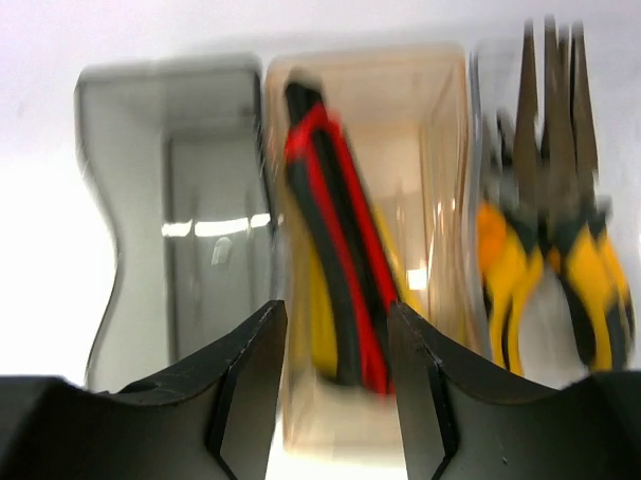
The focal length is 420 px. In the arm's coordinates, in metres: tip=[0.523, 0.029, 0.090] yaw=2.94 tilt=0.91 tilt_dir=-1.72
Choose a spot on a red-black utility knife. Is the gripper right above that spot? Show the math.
Red-black utility knife: pixel (339, 243)
Spot straight below the gripper: (342, 302)
Offset right in the image ≈ 0.000 m
Offset up in the image ≈ 0.026 m
Image right, in the arm's axes = (cos(yaw), sin(yaw)) = (cos(2.94), sin(2.94)) = (-0.980, 0.200)
Image up, in the arm's axes = (-sin(yaw), cos(yaw)) = (-0.200, -0.980)
Move = offset right × image right + offset up × image up = 0.000 × (-0.980, 0.200) + 0.026 × (-0.200, -0.980) = (-0.005, -0.025) m
Target = tip + move = (0.523, 0.029) + (-0.005, -0.025) = (0.518, 0.004) m
Length of the move = √((-0.005)² + (-0.025)²) = 0.025 m
Lined up (within 0.02 m)? 0.025 ≥ 0.02, so no
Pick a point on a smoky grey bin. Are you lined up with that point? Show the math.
Smoky grey bin: pixel (169, 211)
Spot straight below the gripper: (342, 302)
Offset right in the image ≈ -0.101 m
Offset up in the image ≈ 0.049 m
Image right, in the arm's axes = (cos(yaw), sin(yaw)) = (cos(2.94), sin(2.94)) = (-0.980, 0.200)
Image up, in the arm's axes = (-sin(yaw), cos(yaw)) = (-0.200, -0.980)
Move = offset right × image right + offset up × image up = -0.101 × (-0.980, 0.200) + 0.049 × (-0.200, -0.980) = (0.089, -0.068) m
Target = tip + move = (0.523, 0.029) + (0.089, -0.068) = (0.612, -0.039) m
Length of the move = √(0.089² + (-0.068)²) = 0.112 m
Lined up (within 0.02 m)? 0.112 ≥ 0.02, so no
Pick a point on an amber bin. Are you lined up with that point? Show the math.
Amber bin: pixel (434, 159)
Spot straight below the gripper: (342, 302)
Offset right in the image ≈ 0.049 m
Offset up in the image ≈ 0.075 m
Image right, in the arm's axes = (cos(yaw), sin(yaw)) = (cos(2.94), sin(2.94)) = (-0.980, 0.200)
Image up, in the arm's axes = (-sin(yaw), cos(yaw)) = (-0.200, -0.980)
Move = offset right × image right + offset up × image up = 0.049 × (-0.980, 0.200) + 0.075 × (-0.200, -0.980) = (-0.063, -0.064) m
Target = tip + move = (0.523, 0.029) + (-0.063, -0.064) = (0.460, -0.035) m
Length of the move = √((-0.063)² + (-0.064)²) = 0.090 m
Lined up (within 0.02 m)? 0.090 ≥ 0.02, so no
